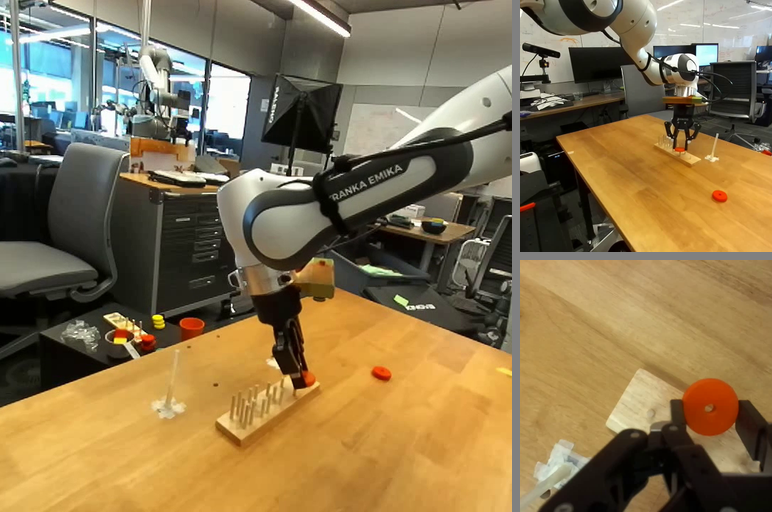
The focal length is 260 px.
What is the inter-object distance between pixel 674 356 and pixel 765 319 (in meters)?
0.084

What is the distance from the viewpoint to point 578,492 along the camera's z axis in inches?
3.40

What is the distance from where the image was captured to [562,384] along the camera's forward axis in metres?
0.221

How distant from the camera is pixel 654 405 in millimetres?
201

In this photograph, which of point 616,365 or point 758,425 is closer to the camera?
point 758,425

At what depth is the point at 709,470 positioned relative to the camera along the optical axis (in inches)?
3.49

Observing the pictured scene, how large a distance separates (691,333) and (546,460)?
15.9cm

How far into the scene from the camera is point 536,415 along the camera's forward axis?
220 millimetres

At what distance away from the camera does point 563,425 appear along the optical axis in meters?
0.217

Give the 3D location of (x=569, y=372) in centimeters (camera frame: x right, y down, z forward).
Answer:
(-6.4, -1.1, 22.1)

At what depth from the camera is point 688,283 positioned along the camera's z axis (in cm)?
22.1

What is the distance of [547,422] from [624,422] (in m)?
0.066

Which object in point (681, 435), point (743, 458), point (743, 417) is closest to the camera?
point (681, 435)

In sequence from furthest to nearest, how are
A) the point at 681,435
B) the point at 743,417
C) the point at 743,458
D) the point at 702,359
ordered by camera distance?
the point at 702,359 > the point at 743,458 > the point at 743,417 > the point at 681,435

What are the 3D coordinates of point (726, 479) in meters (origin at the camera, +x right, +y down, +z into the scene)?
(0.028, 0.033, 0.089)

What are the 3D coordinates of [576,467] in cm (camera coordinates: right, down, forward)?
(-5.6, 6.6, 21.1)

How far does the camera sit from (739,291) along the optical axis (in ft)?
0.712

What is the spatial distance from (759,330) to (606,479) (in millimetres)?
182

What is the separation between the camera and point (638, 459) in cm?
11.3

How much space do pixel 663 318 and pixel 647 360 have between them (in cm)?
3.9

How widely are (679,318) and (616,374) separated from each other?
0.237ft

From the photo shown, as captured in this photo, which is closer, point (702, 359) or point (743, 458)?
point (743, 458)

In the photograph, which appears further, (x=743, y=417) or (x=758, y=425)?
(x=743, y=417)
